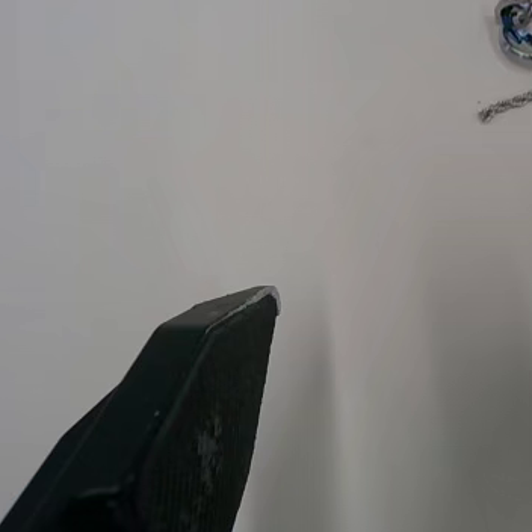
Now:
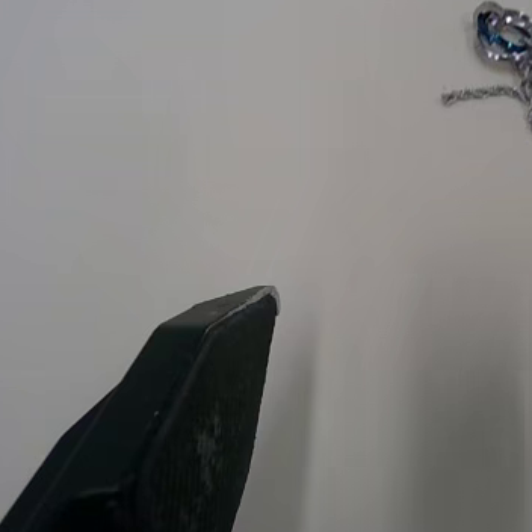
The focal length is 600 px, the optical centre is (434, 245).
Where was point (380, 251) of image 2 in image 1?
[449, 301]
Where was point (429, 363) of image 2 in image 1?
[522, 413]
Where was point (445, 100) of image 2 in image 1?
[482, 117]
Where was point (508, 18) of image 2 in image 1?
out of view
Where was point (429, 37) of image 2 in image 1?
[451, 43]
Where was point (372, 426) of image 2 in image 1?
[478, 491]
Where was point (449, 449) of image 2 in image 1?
out of view
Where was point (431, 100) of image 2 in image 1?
[467, 118]
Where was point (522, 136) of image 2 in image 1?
out of view
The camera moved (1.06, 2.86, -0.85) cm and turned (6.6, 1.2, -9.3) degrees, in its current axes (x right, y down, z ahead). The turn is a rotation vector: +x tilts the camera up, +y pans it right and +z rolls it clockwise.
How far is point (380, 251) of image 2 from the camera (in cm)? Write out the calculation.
Same point in image 1: (449, 301)
Lens distortion: small
With the camera's turn undone = (449, 301) rotated by (-6.6, -1.2, 9.3) degrees = (422, 372)
Parallax in y = 372 - 251 = 121 px
Pixels from centre = 372 - 245 = 127 px
Depth = (focal length * move down - pixels from centre * move ahead) / parallax = (600 * 2.86 - 127 * (-0.85)) / 121 = (1716 - (-107.95)) / 121 = 1823.95 / 121 = 15.1 cm
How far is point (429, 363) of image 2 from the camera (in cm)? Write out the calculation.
Same point in image 1: (522, 413)
Lens distortion: small
With the camera's turn undone = (522, 413) rotated by (-6.6, -1.2, 9.3) degrees = (478, 501)
Parallax in y = 501 - 363 = 138 px
Pixels from centre = 501 - 245 = 256 px
Depth = (focal length * move down - pixels from centre * move ahead) / parallax = (600 * 2.86 - 256 * (-0.85)) / 138 = (1716 - (-217.6)) / 138 = 1933.6 / 138 = 14.0 cm
